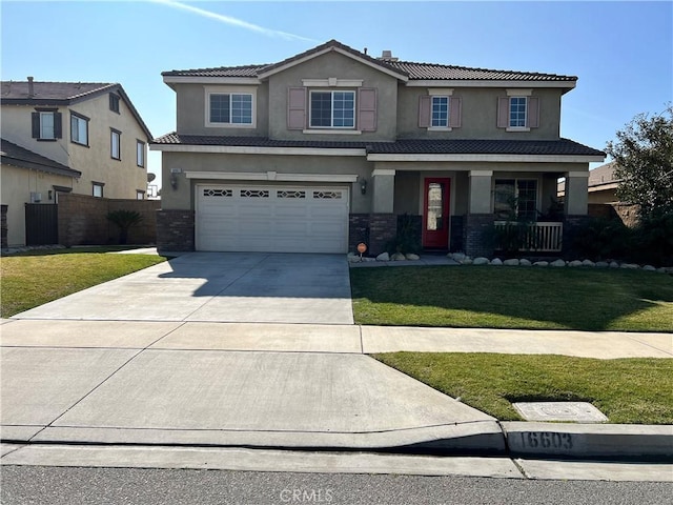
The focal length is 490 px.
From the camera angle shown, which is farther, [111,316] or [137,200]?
[137,200]

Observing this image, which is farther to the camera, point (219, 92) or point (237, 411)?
point (219, 92)

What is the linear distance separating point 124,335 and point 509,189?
1476cm

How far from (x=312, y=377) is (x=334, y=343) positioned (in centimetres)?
137

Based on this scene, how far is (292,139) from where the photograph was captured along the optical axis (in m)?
17.6

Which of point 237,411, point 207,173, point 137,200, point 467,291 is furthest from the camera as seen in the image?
point 137,200

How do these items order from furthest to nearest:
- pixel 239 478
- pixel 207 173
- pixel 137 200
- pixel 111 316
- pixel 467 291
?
pixel 137 200 > pixel 207 173 > pixel 467 291 > pixel 111 316 > pixel 239 478

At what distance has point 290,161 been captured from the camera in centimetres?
1686

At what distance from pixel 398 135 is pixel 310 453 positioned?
15330 mm

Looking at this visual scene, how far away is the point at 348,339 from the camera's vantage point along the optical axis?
283 inches

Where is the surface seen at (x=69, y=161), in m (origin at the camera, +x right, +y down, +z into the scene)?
(-12.50, -4.27, 23.11)

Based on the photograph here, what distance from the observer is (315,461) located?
3961mm

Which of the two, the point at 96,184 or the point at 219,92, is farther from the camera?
the point at 96,184

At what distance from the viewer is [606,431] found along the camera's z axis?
4.25 metres

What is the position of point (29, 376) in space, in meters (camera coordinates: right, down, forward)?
(-3.43, 1.38, 5.52)

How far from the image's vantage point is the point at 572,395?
499 centimetres

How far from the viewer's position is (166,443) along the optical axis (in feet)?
13.7

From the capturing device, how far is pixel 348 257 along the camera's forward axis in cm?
1573

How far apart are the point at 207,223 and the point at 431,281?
29.8ft

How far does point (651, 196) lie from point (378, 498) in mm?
16893

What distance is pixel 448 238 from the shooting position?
18031 mm

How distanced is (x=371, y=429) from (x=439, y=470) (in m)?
0.73

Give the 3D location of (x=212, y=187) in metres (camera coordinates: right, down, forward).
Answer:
(-4.34, -2.27, 17.30)
